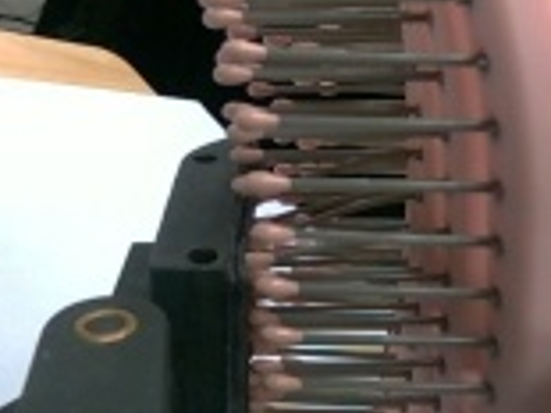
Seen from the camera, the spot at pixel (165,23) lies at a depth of 1461 millimetres.
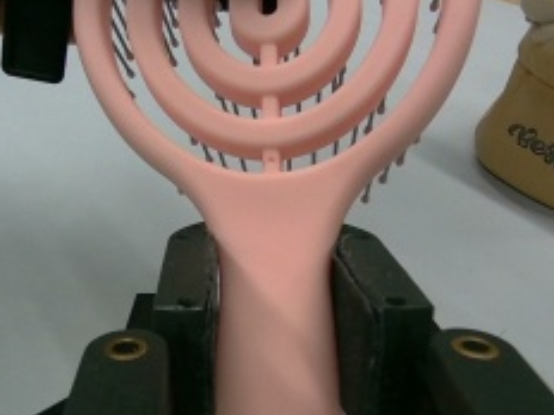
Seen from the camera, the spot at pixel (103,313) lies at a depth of 222 millimetres.
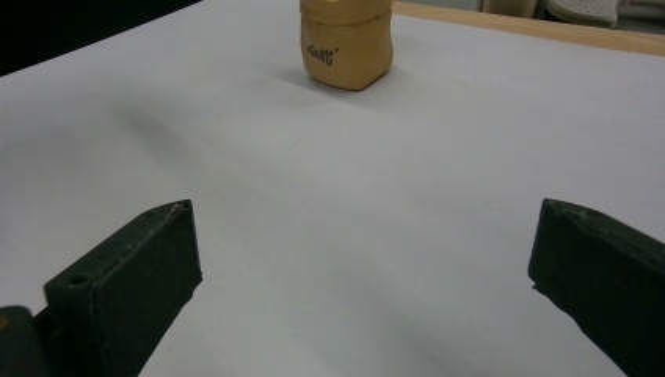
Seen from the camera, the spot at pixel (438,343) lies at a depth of 144 millimetres.
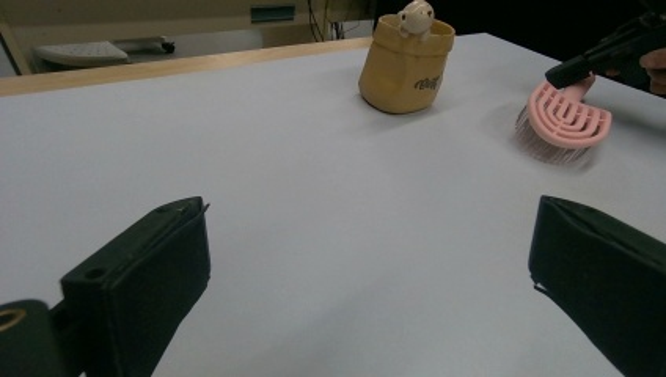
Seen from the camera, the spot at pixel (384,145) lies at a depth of 298 millimetres.
